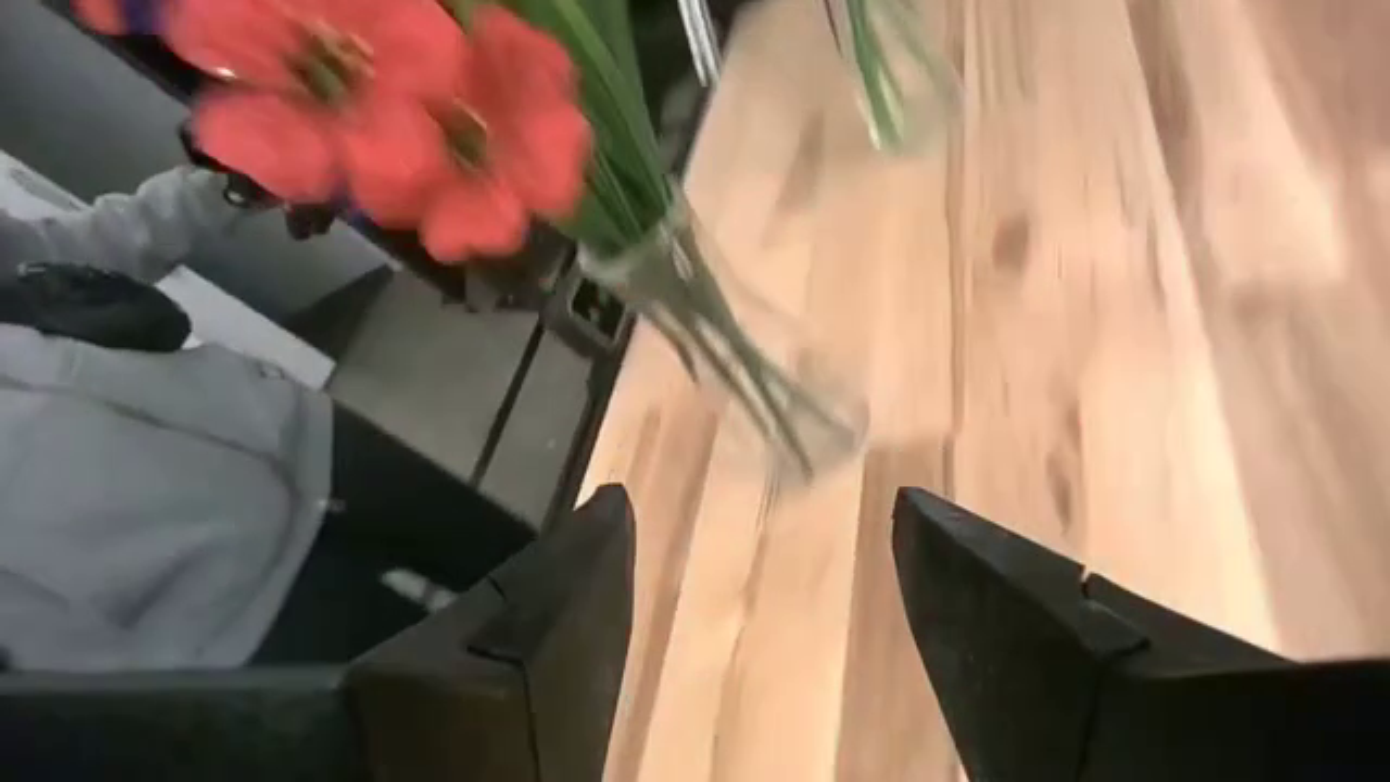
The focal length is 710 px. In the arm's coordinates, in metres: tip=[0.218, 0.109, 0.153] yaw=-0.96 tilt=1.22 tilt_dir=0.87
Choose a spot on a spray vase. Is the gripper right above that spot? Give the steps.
Spray vase: at (717, 326)
Spot straight below the gripper: (1069, 775)
Gap right in the picture ~ -0.057 m
Gap up in the picture ~ 0.149 m
Picture right, in the arm's axes = (cos(yaw), sin(yaw)) = (cos(-0.96), sin(-0.96)) = (0.574, -0.819)
Picture up, in the arm's axes = (-sin(yaw), cos(yaw)) = (0.819, 0.574)
Move = gap right * picture right + gap up * picture up = -0.057 * (0.574, -0.819) + 0.149 * (0.819, 0.574) = (0.089, 0.132) m
New position = tip + move = (0.218, 0.109) + (0.089, 0.132) = (0.307, 0.241) m
Length of the move = sqrt(0.089**2 + 0.132**2) = 0.159 m
Lined up (within 0.02 m)? 0.159 >= 0.02, so no
